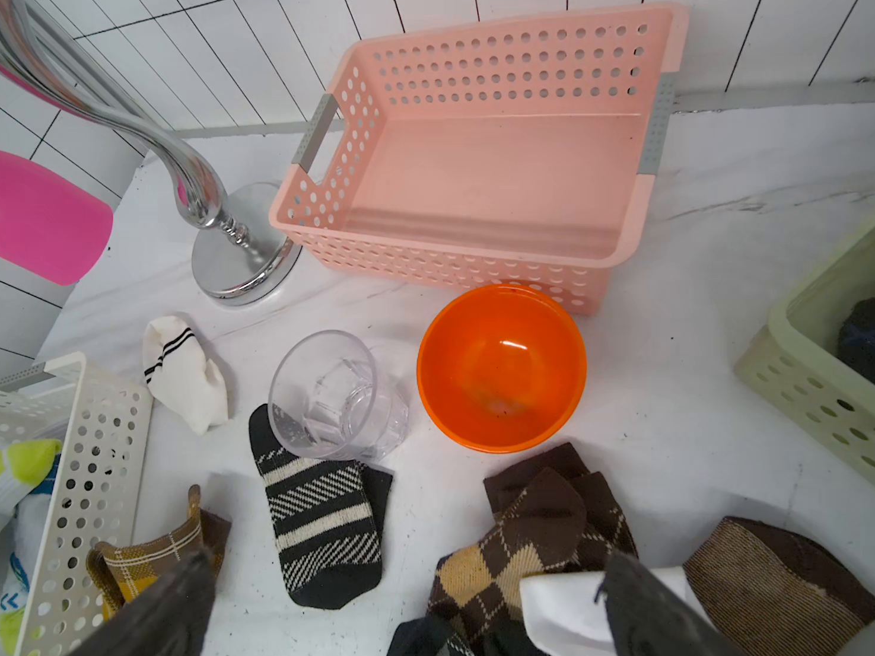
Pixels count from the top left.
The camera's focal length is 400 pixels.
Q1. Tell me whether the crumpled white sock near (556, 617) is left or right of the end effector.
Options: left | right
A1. right

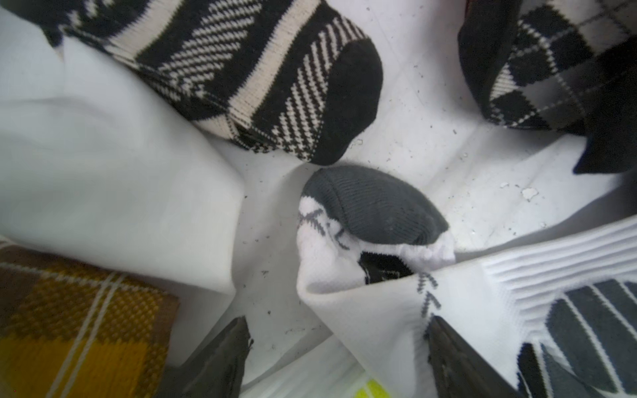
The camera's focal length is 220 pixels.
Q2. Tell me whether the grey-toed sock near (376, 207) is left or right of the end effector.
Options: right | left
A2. right

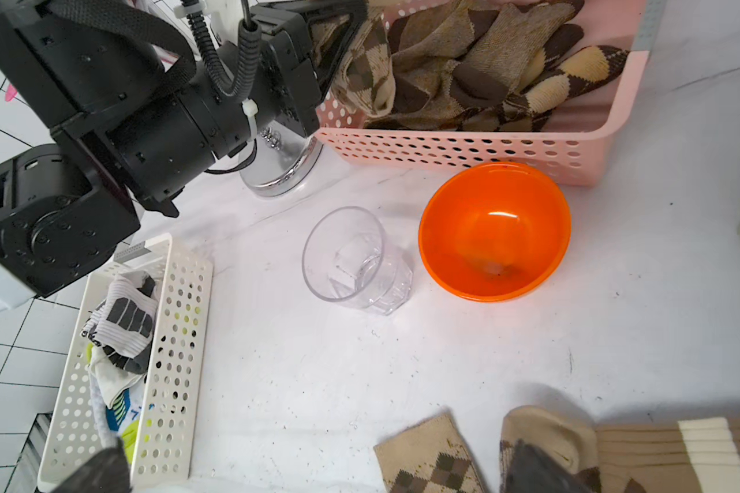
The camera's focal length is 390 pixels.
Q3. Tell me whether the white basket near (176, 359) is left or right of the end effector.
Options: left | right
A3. left

